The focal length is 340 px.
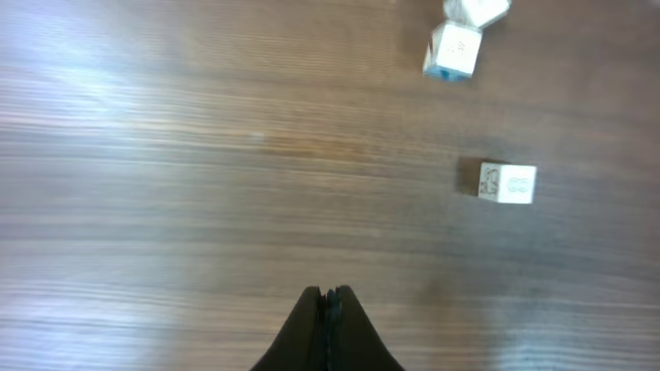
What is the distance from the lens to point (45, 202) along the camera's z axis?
0.257 metres

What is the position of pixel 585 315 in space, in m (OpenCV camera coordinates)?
(0.243, 0.124, 0.316)

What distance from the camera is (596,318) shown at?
0.318 m

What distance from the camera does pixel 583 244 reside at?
1.010 feet

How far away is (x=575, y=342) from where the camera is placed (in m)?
0.318

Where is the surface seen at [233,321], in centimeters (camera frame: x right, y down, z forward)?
(-8.2, 11.4, 28.2)

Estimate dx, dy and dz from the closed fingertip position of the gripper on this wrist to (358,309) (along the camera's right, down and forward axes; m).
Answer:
(0.007, -0.005, -0.018)

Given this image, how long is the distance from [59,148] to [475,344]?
1.276ft

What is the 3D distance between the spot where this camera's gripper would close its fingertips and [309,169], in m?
0.187

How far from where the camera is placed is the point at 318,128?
0.273 meters

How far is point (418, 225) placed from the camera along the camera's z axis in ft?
0.950

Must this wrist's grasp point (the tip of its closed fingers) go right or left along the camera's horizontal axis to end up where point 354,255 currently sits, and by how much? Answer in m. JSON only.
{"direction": "right", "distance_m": 0.021}

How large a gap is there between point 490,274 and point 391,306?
9.5 cm

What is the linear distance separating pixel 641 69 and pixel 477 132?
0.531 feet

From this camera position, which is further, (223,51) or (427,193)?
(427,193)

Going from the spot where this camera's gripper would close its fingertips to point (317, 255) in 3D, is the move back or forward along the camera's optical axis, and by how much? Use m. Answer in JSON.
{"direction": "forward", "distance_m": 0.188}

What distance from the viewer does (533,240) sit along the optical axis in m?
0.302

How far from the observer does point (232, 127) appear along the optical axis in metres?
0.266

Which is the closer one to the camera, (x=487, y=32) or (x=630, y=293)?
(x=487, y=32)

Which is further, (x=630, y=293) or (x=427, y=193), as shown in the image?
(x=630, y=293)

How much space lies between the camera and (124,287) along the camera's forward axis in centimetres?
27.0

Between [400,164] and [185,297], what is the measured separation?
0.692 feet

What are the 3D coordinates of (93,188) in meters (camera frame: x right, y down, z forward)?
(-0.186, 0.001, 0.260)

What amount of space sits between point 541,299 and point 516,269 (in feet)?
0.134

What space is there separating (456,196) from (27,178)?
0.345m
